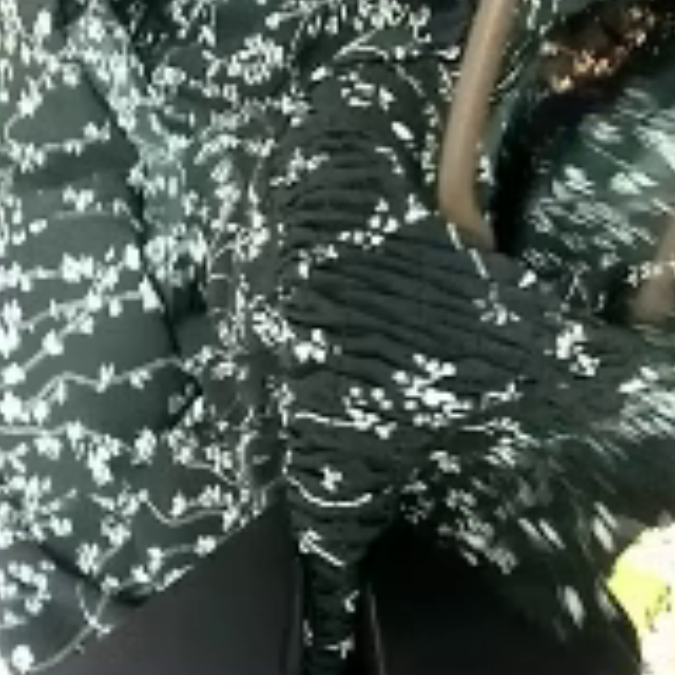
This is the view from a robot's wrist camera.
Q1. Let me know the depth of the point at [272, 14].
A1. 39.4cm

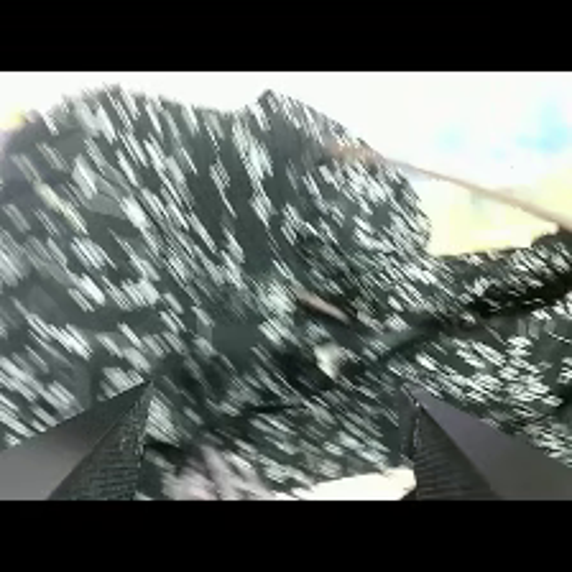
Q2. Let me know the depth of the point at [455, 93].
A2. 63.4cm

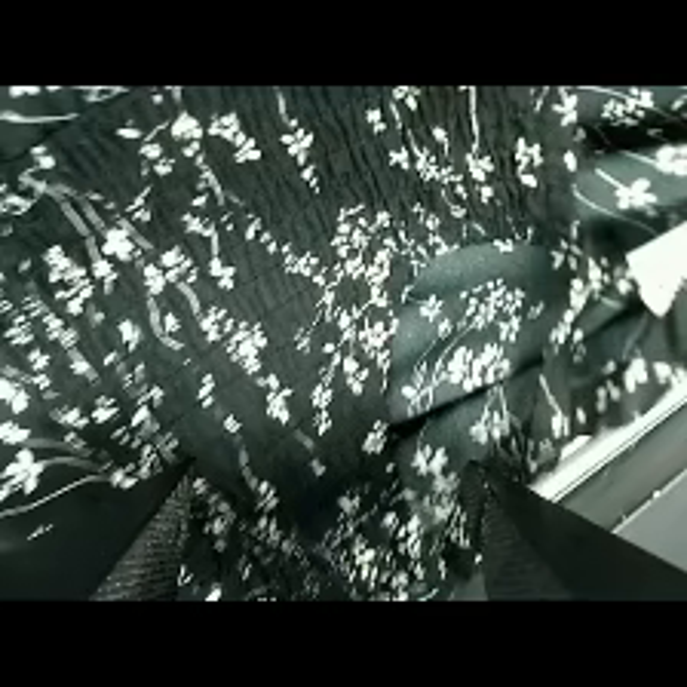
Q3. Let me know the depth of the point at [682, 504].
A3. 35.7cm

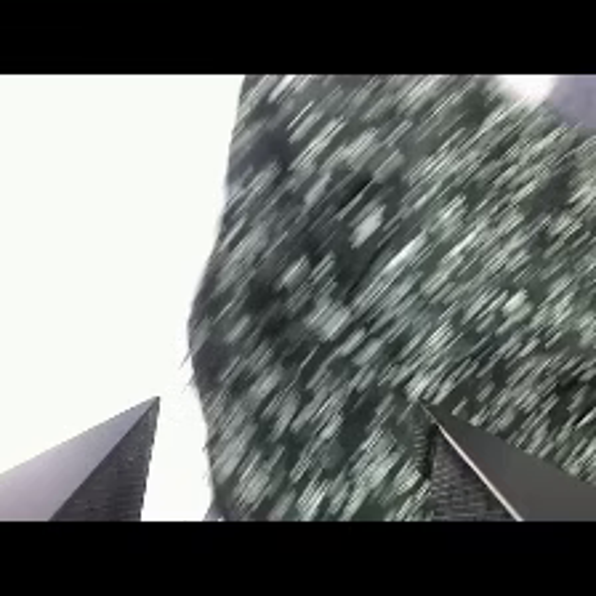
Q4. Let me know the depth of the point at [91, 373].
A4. 33.5cm

